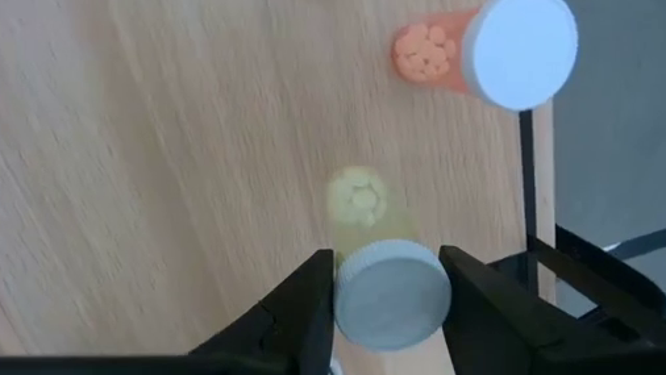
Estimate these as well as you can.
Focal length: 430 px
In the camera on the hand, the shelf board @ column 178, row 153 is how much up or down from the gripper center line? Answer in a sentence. Move 19 millimeters up.
